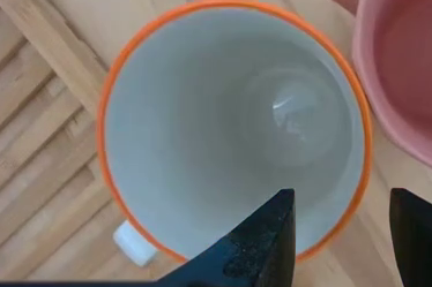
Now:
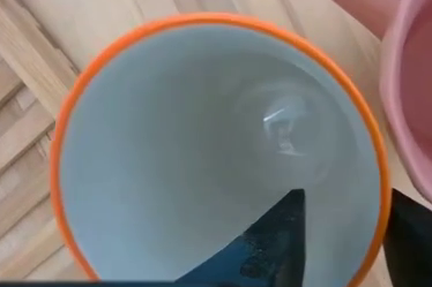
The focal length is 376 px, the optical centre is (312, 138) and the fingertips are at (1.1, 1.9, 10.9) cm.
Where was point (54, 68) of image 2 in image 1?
[82, 59]
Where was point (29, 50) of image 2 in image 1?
[59, 43]
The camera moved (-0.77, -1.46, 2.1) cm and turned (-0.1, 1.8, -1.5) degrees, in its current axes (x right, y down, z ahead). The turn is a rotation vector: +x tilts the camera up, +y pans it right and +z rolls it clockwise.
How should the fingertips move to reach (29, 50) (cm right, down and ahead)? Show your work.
Same point in image 1: (59, 43)
Lens distortion: small
With the camera's turn undone = (59, 43) rotated by (0.1, -1.8, 1.5) degrees = (44, 33)
Shift in y = 33 - 50 = -17 px
Pixels from centre = 33 - 138 = -105 px
Depth = (focal length * move down - pixels from centre * move ahead) / shift = (376 * (-1.46) - (-105) * 2.1) / (-17) = (-548.96 - (-220.5)) / (-17) = -328.46 / (-17) = 19.3 cm
Right of the camera ~ -14.7 cm
Down from the camera ~ -4.6 cm
From the fingertips = (right, down, depth) - fingertips = (-14.7, -4.6, 19.3) - (1.1, 1.9, 10.9) = (-15.8, -6.5, 8.4) cm
If I closed now, would that point be between the fingertips? no
